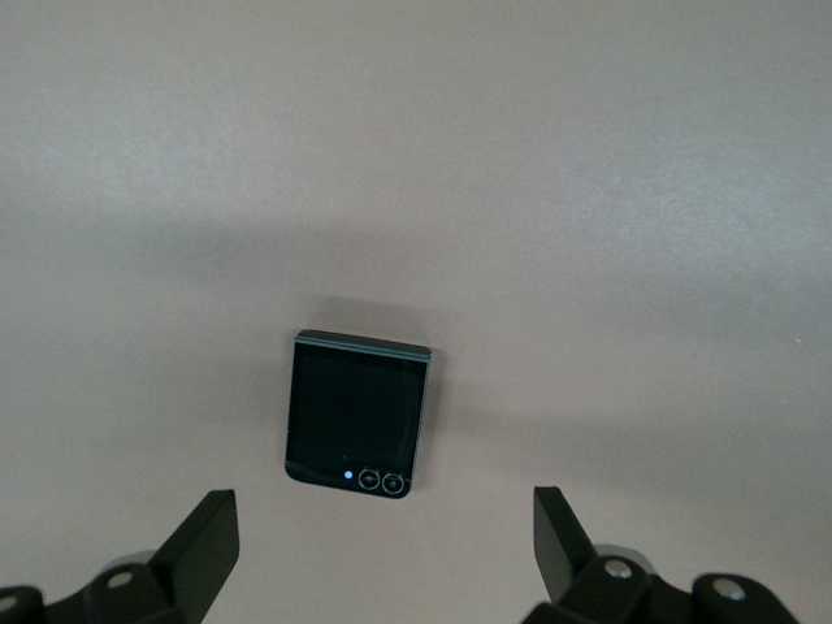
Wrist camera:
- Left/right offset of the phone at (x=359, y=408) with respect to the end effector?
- Should be 0.8 inches to the left.
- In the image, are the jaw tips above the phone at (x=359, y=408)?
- No.
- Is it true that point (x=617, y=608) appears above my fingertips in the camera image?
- No.
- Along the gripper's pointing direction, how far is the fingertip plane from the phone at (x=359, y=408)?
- 3.9 inches more.
